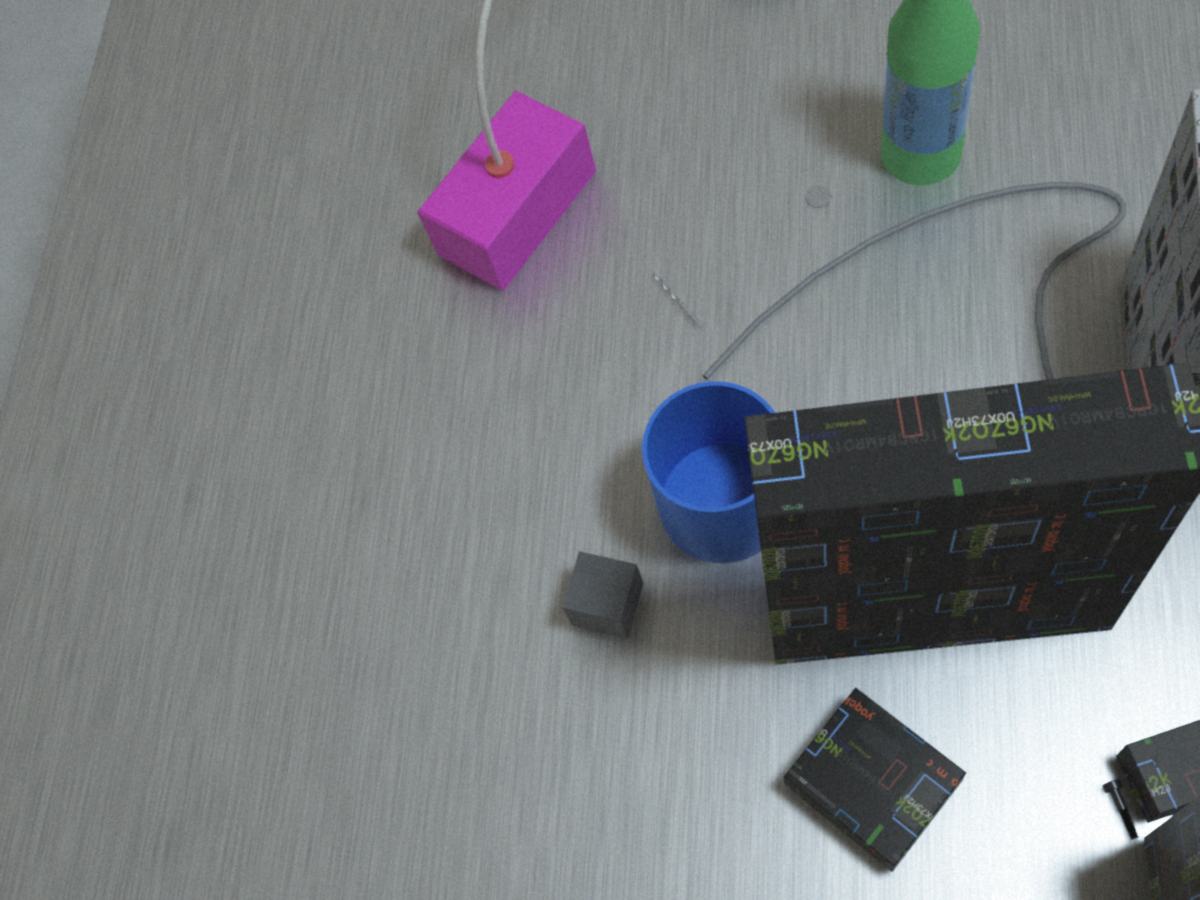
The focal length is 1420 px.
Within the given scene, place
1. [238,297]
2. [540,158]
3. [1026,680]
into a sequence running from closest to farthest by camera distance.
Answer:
1. [1026,680]
2. [540,158]
3. [238,297]

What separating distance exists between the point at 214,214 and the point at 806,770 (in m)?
0.645

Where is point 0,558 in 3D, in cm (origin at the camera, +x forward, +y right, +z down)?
(104.8, -44.3, 8.0)

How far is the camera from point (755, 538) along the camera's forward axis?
93.6 centimetres

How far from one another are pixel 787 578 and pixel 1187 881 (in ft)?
0.874

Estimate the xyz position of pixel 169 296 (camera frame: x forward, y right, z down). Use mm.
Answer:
(1120, -340, -121)

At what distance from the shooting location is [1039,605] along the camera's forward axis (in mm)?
848

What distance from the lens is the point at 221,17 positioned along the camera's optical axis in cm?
122.9

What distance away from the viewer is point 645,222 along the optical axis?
3.553 feet

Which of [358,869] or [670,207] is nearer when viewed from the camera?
[358,869]

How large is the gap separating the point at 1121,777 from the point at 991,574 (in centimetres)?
18.8

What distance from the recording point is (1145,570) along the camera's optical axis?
31.46 inches

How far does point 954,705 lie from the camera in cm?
90.5

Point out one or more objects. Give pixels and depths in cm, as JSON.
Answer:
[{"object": "box", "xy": [874, 778], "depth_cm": 86.6}, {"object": "block", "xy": [603, 594], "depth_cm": 92.6}]

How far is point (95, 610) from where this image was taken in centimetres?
102.0

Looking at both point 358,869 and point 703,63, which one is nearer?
point 358,869

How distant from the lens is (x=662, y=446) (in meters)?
0.948

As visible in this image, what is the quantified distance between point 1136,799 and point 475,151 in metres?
0.633
